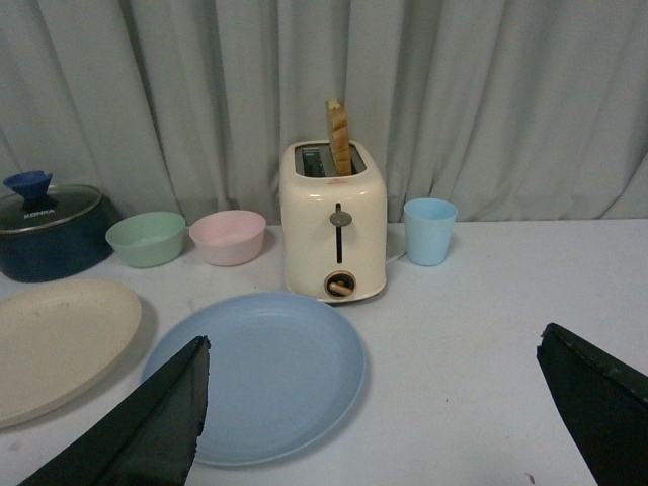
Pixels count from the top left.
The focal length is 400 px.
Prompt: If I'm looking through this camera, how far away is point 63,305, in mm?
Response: 531 millimeters.

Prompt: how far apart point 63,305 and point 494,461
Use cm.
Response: 54 centimeters.

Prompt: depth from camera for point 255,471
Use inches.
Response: 13 inches.

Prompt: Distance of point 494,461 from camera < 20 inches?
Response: Yes.

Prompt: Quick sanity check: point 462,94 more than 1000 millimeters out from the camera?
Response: No.

